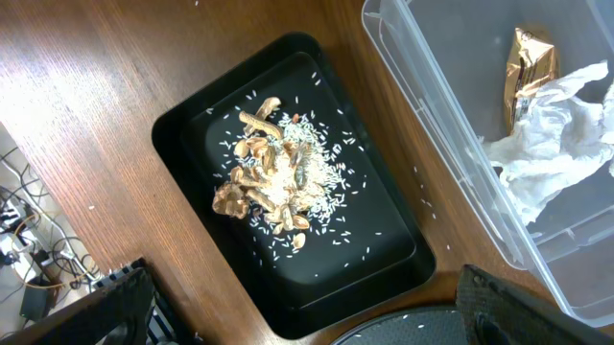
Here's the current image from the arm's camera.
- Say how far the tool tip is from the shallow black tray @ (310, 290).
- 11.3 inches.
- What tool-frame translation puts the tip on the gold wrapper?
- Right 7.7 inches, then up 1.9 inches, then forward 8.4 inches.
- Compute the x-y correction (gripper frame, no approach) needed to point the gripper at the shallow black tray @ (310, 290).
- Right 0.1 inches, then down 8.3 inches.
